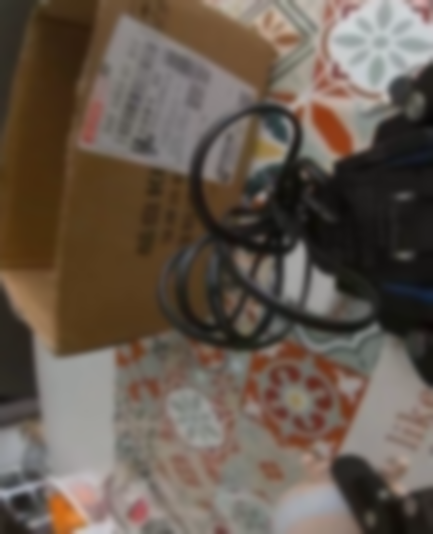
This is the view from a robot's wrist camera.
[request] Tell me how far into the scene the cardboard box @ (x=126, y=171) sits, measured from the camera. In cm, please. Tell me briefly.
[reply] Somewhere near 19.3 cm.
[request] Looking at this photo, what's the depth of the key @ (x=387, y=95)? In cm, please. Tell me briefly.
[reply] It's 20.2 cm away.
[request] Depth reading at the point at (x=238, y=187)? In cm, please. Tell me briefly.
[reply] That's 27.6 cm.
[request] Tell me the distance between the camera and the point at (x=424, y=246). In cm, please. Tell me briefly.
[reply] Roughly 8.0 cm.
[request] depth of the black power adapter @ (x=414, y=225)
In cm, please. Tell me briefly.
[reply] Roughly 8.3 cm from the viewpoint.
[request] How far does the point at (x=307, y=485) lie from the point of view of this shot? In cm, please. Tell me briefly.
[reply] Roughly 15.2 cm.
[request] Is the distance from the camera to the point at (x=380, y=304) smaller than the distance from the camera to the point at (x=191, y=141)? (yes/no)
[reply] yes
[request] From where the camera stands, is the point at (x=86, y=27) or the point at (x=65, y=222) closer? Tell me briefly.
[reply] Pretty sure it's the point at (x=65, y=222).
